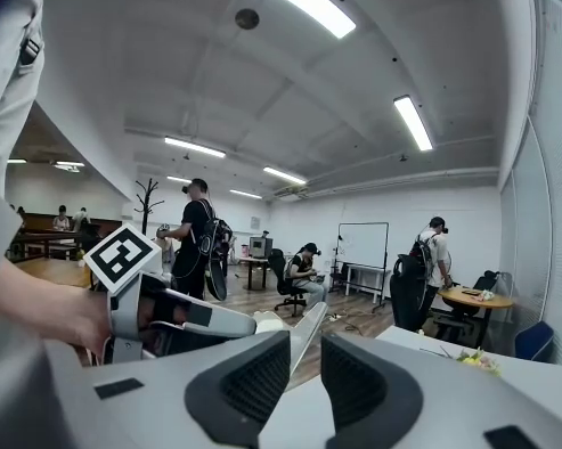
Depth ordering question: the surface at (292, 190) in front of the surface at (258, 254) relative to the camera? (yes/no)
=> No.
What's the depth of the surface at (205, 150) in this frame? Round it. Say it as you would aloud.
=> Three hundred forty-eight centimetres.
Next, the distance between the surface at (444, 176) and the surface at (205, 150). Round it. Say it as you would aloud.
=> Four hundred eighty-three centimetres.
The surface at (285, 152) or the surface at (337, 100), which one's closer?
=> The surface at (337, 100).
